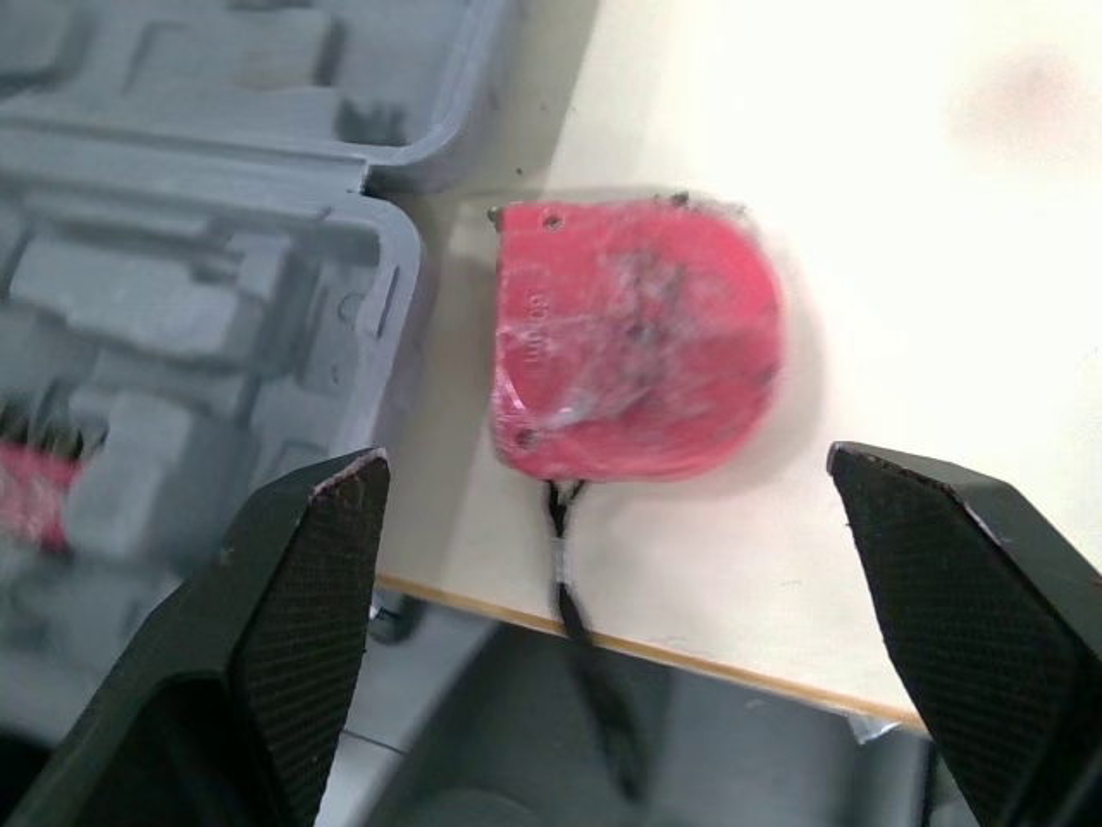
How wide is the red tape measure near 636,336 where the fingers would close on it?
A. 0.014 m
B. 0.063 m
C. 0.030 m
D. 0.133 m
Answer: B.
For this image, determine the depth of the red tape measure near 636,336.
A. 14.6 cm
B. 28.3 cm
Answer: A.
